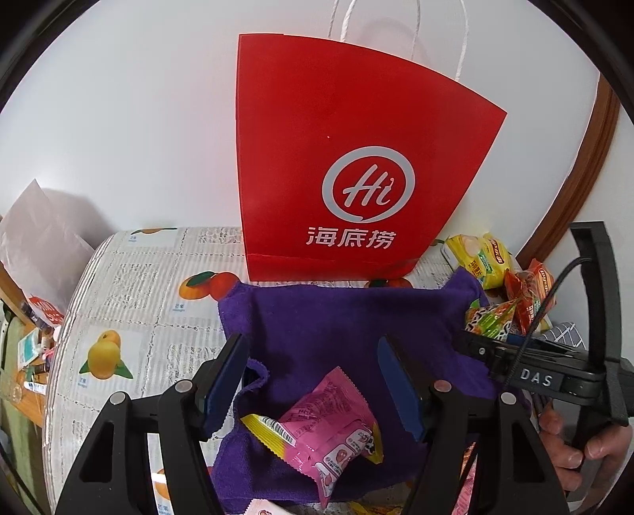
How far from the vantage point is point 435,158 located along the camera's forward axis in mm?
174

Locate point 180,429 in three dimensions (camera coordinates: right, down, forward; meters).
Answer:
(-0.036, 0.042, 0.049)

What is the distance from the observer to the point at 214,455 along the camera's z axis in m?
0.164

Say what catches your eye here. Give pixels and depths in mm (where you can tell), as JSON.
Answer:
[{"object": "red paper bag", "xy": [349, 159], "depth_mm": 173}, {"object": "green packet", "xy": [491, 321]}, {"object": "purple cloth", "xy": [337, 321], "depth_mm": 269}, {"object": "fruit-print tablecloth", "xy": [131, 317], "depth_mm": 237}, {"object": "pink snack packet", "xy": [329, 428], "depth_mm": 149}]

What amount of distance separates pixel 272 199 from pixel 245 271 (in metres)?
0.140

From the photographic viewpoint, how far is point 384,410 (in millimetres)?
212

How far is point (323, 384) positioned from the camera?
0.220m

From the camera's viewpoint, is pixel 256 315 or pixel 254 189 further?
pixel 256 315

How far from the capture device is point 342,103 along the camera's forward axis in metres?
0.135

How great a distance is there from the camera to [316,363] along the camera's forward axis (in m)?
0.240

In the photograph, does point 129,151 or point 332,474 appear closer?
point 332,474

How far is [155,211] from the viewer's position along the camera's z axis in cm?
32.1

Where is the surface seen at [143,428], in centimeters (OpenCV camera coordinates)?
(-5.6, 5.1, 5.4)

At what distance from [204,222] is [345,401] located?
1.061 feet

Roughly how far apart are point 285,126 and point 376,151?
7.3cm

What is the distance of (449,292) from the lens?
29.4 centimetres

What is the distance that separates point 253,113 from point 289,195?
0.081 meters

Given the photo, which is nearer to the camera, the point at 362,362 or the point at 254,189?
the point at 254,189
